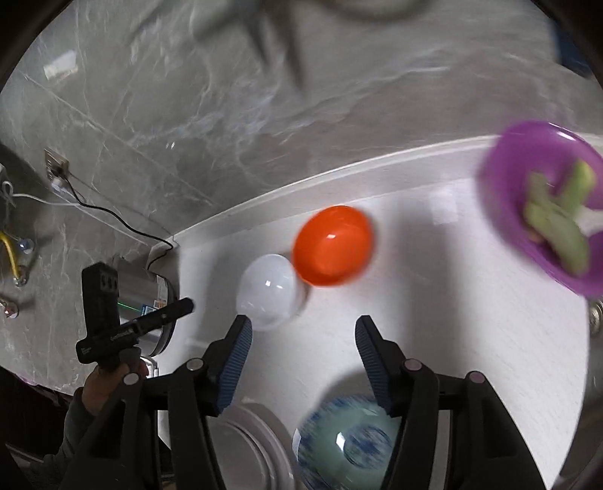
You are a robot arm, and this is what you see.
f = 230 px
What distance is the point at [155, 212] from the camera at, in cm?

47.5 centimeters.

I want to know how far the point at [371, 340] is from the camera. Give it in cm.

9.4 centimeters.

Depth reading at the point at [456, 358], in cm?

19.2 centimeters.

